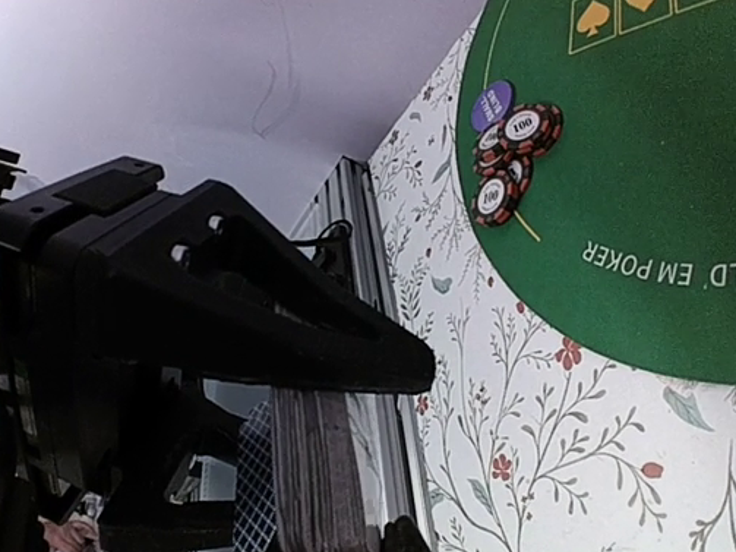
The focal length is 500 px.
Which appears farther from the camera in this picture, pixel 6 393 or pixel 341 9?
pixel 341 9

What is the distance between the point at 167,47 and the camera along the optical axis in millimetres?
495

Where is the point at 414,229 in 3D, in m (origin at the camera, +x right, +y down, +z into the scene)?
(0.041, -0.041, 0.433)

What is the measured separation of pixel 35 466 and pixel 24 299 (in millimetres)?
55

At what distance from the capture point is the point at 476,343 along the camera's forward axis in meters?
0.323

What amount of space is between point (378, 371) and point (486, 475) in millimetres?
205

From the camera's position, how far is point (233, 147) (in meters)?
0.608

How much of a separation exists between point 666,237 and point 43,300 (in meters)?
0.253

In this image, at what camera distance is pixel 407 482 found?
334 mm

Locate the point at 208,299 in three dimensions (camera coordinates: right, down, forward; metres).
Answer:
(-0.031, 0.005, 0.094)

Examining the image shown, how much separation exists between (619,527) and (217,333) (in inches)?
8.06

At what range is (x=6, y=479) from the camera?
0.067m

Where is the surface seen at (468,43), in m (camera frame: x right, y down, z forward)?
(0.100, -0.225, 0.443)

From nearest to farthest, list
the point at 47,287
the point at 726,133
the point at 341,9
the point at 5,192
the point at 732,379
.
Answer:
the point at 47,287 → the point at 732,379 → the point at 726,133 → the point at 5,192 → the point at 341,9

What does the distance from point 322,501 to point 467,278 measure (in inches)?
11.42

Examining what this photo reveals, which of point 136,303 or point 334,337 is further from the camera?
point 334,337

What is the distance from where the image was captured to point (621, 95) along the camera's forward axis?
0.869 feet

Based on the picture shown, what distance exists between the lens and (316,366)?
10.1cm

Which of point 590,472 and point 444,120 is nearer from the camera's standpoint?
point 590,472

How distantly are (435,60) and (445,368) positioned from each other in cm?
37.3

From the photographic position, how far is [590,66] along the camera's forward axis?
0.293 m

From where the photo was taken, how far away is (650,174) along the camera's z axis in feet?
0.773

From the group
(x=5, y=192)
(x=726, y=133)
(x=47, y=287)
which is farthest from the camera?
(x=5, y=192)
